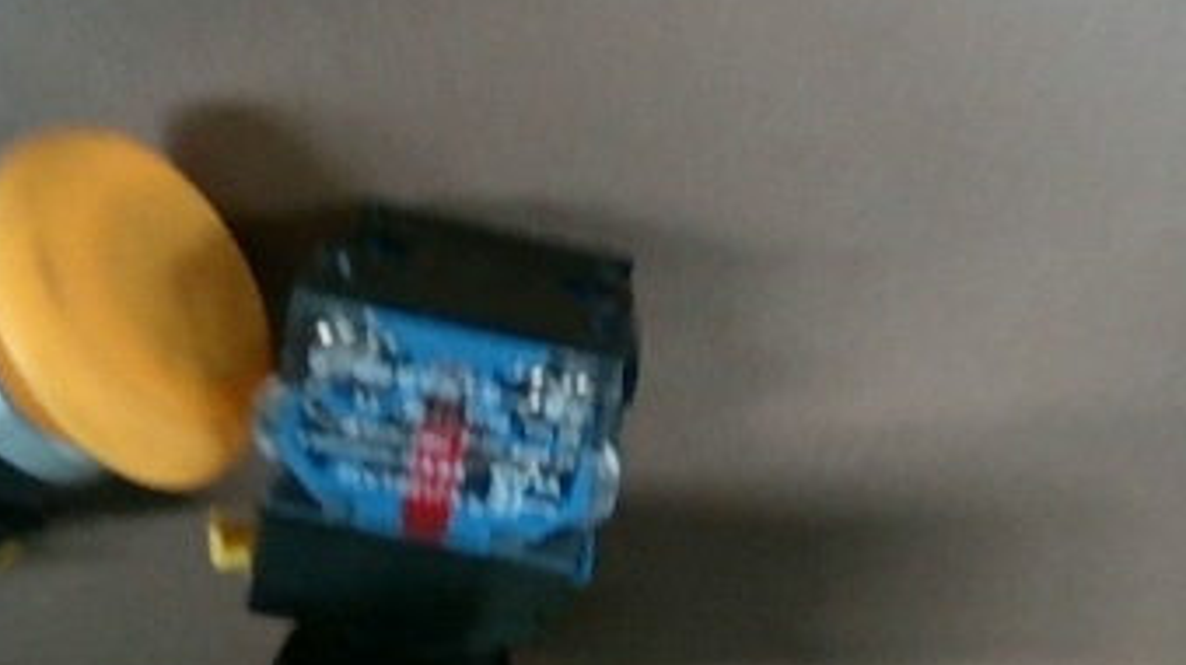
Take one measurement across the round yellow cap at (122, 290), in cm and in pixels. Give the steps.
Physical size ~ 3.6 cm
Edge pixels: (122, 134), (122, 474)
Size in the image = 474 - 134 = 340 px
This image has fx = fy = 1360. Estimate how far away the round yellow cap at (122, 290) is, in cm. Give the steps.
Depth = focal length * physical size / size in the image = 1360 * 3.6 / 340 = 14.4 cm
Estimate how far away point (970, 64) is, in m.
0.15
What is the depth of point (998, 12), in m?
0.14
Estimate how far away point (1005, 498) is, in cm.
16.7
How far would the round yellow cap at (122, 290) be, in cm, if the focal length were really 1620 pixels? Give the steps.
Depth = focal length * physical size / size in the image = 1620 * 3.6 / 340 = 17.2 cm
